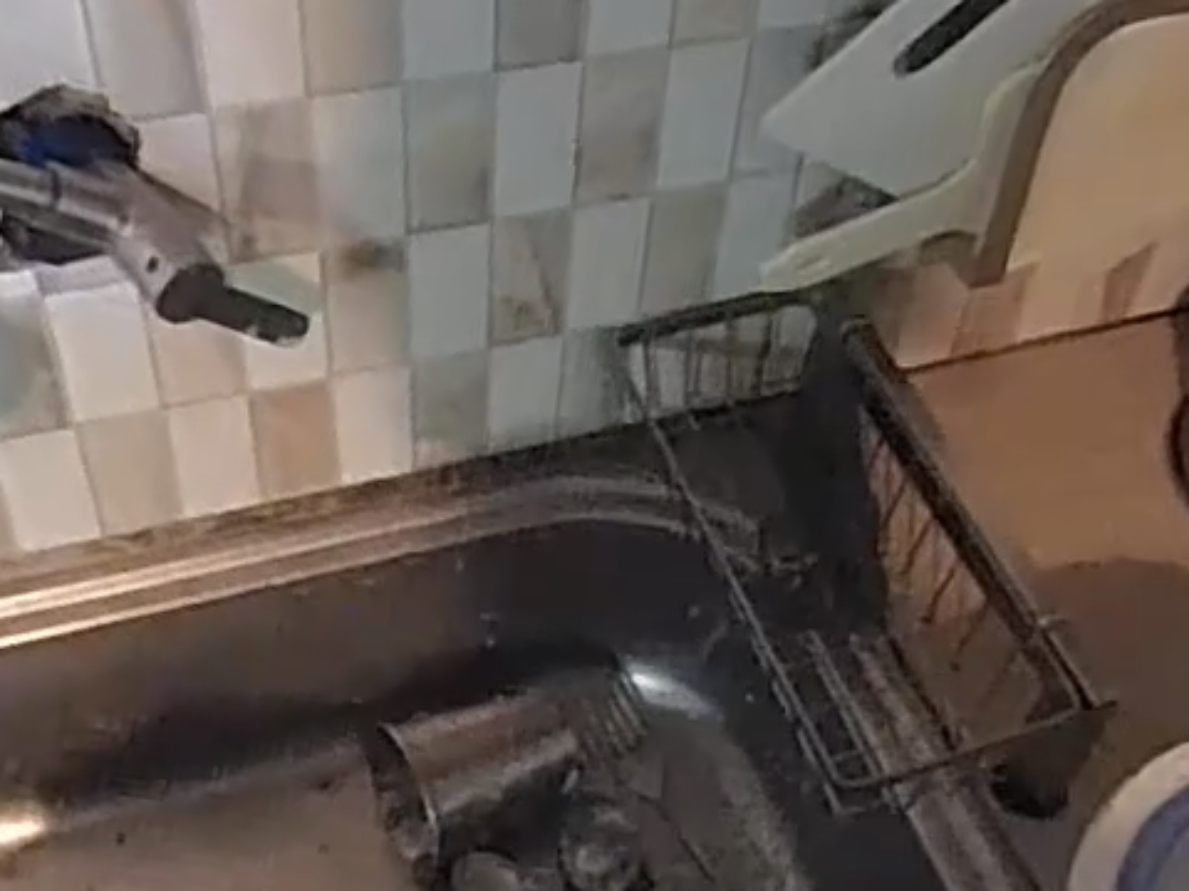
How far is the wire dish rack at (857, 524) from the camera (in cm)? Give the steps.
Opposite edges: (697, 304), (1011, 812)
Physical size ≈ 27.2 cm
Size in the image = √((1011 - 697)² + (812 - 304)²) = 597 px
Focal length ≈ 1450 px
Distance = focal length × physical size / size in the image = 1450 × 27.2 / 597 = 66.1 cm
